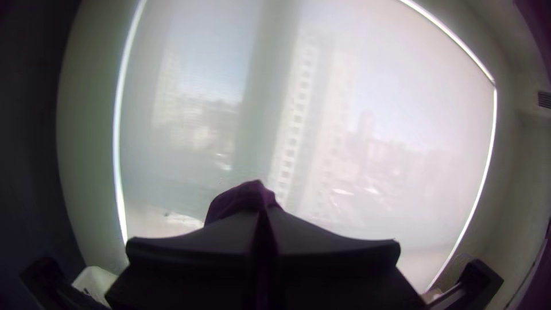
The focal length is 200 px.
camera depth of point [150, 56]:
55 centimeters
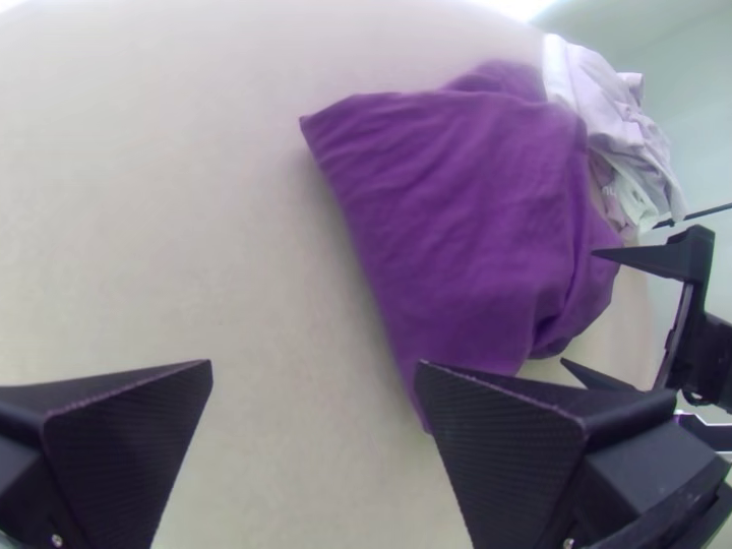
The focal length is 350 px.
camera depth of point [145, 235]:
14 centimeters
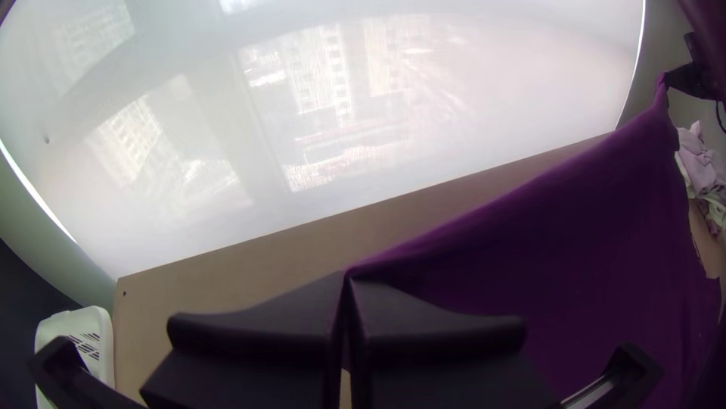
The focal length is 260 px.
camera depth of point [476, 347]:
4 centimeters
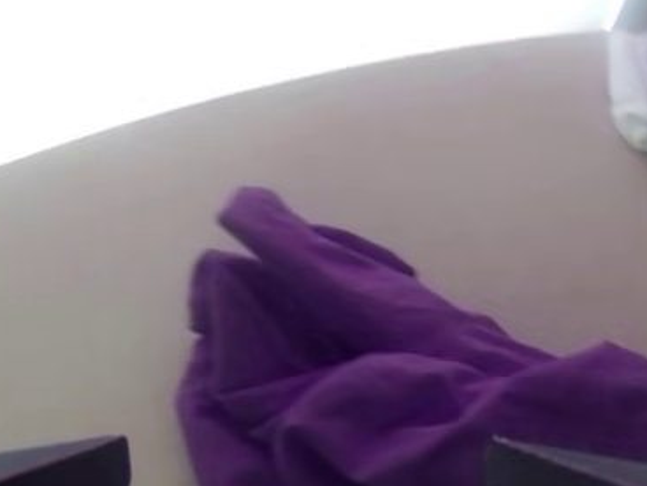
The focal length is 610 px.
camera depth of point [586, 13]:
103 centimeters
